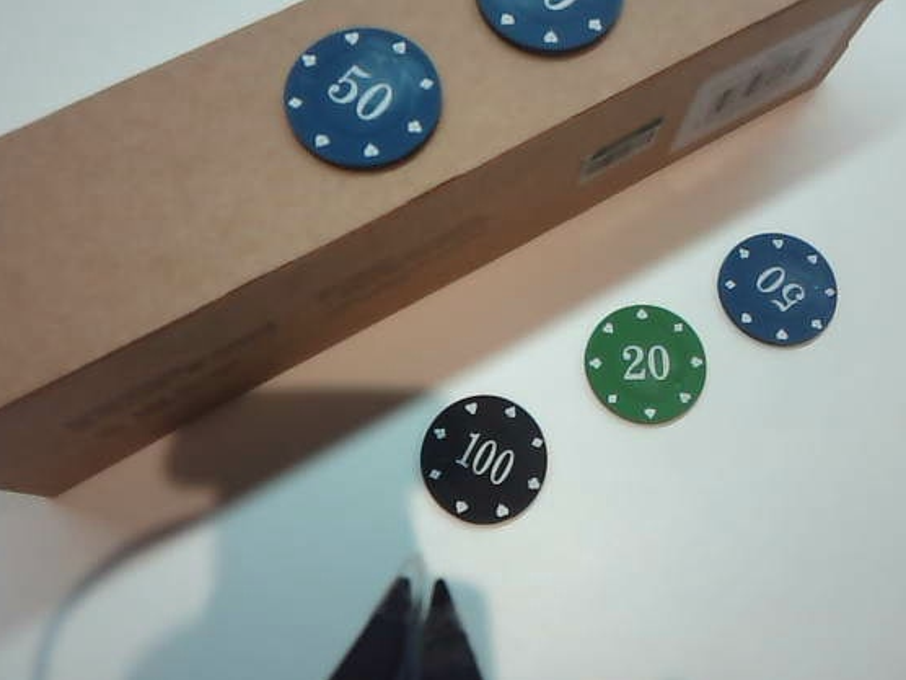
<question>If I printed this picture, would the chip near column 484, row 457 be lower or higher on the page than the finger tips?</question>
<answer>higher</answer>
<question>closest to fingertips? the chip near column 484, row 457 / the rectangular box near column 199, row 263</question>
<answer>rectangular box</answer>
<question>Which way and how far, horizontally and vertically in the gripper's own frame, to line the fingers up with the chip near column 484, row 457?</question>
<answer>right: 0.7 cm / down: 6.9 cm</answer>
